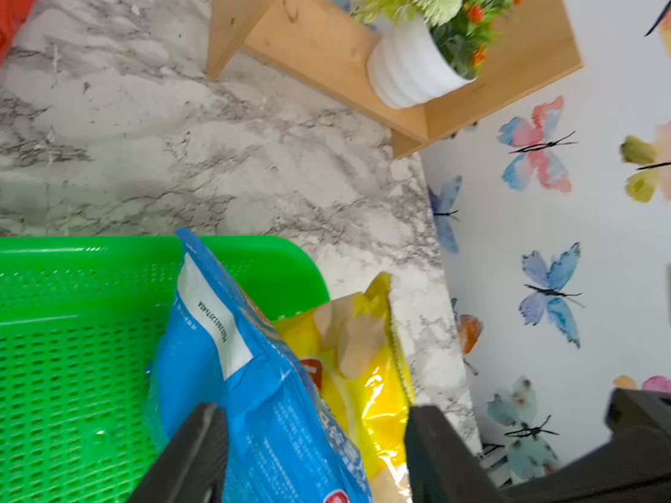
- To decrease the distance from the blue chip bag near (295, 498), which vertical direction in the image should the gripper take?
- Down
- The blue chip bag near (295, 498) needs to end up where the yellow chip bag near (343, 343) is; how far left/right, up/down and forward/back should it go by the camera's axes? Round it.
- Right 0.03 m; up 0.01 m; forward 0.14 m
